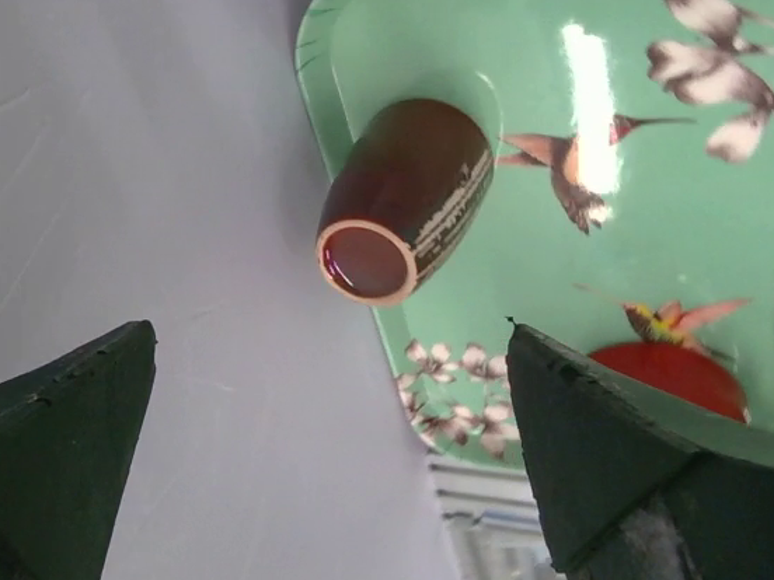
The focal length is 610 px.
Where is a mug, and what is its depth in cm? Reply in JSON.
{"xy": [408, 189], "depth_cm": 23.3}
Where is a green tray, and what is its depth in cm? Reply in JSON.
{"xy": [553, 21], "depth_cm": 23.8}
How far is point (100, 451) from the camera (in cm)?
11.5
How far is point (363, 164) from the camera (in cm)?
24.7
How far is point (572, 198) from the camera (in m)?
0.28
